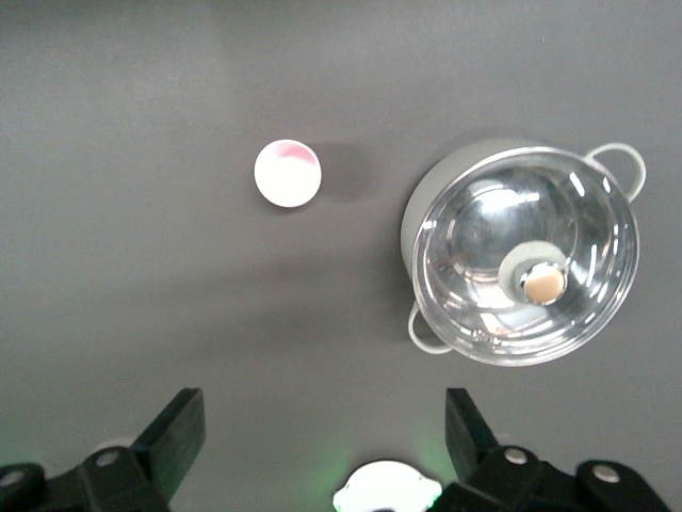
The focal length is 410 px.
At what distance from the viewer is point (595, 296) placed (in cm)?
46.6

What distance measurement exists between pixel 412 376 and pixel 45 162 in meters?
0.616

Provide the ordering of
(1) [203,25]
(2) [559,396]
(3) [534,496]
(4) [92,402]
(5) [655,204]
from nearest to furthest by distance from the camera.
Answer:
(3) [534,496] < (1) [203,25] < (5) [655,204] < (2) [559,396] < (4) [92,402]

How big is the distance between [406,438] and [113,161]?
61.7 cm

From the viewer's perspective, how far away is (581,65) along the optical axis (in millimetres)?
497

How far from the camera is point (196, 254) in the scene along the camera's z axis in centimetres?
59.8

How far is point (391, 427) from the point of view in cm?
68.0

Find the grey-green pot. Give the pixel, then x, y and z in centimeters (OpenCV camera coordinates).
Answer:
(426,204), at (9.1, -5.8, 45.2)

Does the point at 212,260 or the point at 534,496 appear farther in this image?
the point at 212,260

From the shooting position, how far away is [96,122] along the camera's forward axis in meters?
0.545

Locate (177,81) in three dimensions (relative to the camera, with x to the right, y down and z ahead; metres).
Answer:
(-0.213, -0.225, 0.524)

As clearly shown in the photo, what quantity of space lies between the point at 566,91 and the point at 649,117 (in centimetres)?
11.2

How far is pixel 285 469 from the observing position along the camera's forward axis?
719 mm

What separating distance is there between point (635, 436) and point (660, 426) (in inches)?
1.57

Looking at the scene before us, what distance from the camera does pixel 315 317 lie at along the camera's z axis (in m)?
0.622

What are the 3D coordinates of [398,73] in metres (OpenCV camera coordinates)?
(0.067, -0.229, 0.510)

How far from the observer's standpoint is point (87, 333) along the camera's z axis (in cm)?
64.8
